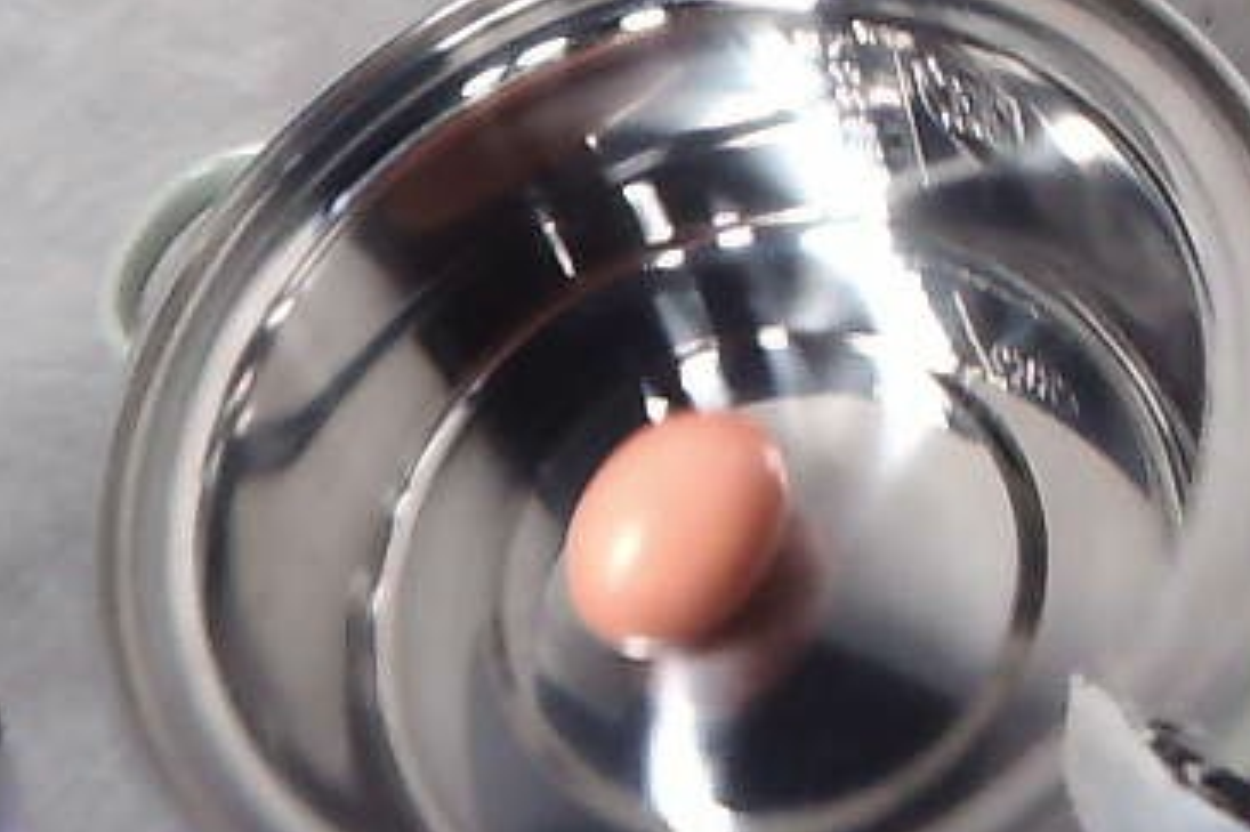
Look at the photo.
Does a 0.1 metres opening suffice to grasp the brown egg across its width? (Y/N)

Y

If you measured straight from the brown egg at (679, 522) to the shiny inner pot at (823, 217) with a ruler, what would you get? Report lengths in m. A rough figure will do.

0.08 metres

